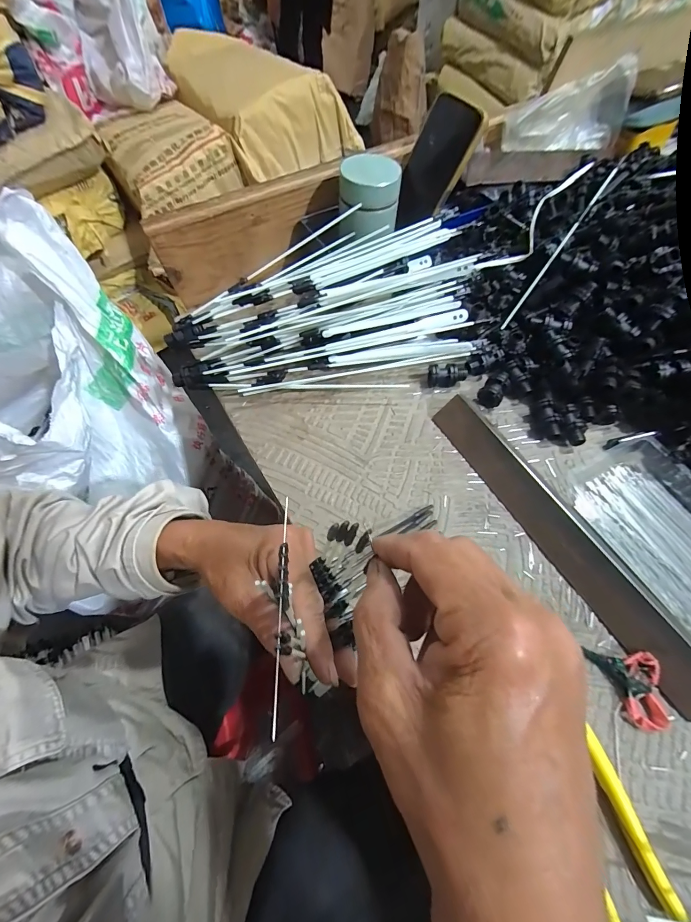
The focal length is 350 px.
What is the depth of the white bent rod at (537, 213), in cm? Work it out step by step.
Opposite edges: (593, 162), (492, 267)
True span ≈ 17.5 cm
Apparent span = sqrt((593 - 492)^2 + (267 - 162)^2) = 146 px
Depth = focal length * true span / apparent span = 350 * 17.5 / 146 = 42.0 cm
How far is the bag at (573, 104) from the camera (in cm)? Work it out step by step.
Opposite edges: (501, 147), (635, 82)
True span ≈ 19.6 cm
Apparent span = sqrt((635 - 501)^2 + (147 - 82)^2) = 149 px
Depth = focal length * true span / apparent span = 350 * 19.6 / 149 = 46.0 cm
